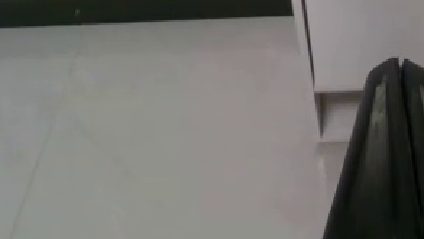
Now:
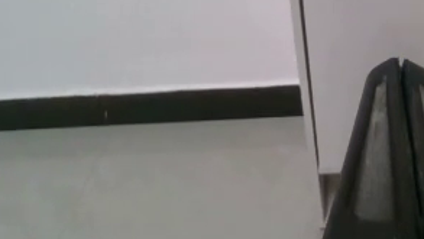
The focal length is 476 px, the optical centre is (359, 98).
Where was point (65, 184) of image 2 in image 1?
[41, 91]
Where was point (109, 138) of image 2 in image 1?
[84, 39]
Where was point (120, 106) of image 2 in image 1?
[92, 4]
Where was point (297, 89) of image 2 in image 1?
out of view
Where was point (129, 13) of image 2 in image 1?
out of view
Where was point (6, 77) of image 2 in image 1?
out of view
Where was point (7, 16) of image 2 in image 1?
out of view
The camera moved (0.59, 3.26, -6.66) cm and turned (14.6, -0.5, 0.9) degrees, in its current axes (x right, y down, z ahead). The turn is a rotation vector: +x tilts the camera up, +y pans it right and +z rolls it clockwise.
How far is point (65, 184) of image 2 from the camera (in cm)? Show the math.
Match in image 1: (41, 91)
Lens distortion: small
With the camera's turn undone = (41, 91) rotated by (-14.6, 0.5, -0.9) degrees = (38, 219)
Parallax in y = 219 − 184 = 35 px
Pixels from centre = 219 − 98 = 121 px
Depth = (focal length × move down − pixels from centre × move ahead) ÷ parallax = (476 × 3.26 − 121 × (-6.66)) ÷ 35 = (1551.76 − (-805.86)) ÷ 35 = 2357.62 ÷ 35 = 67.4 cm
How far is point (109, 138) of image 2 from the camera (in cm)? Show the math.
Match in image 1: (84, 39)
Lens distortion: small
With the camera's turn undone = (84, 39) rotated by (-14.6, 0.5, -0.9) degrees = (89, 165)
Parallax in y = 165 − 138 = 27 px
Pixels from centre = 165 − 98 = 67 px
Depth = (focal length × move down − pixels from centre × move ahead) ÷ parallax = (476 × 3.26 − 67 × (-6.66)) ÷ 27 = (1551.76 − (-446.22)) ÷ 27 = 1997.98 ÷ 27 = 74.0 cm
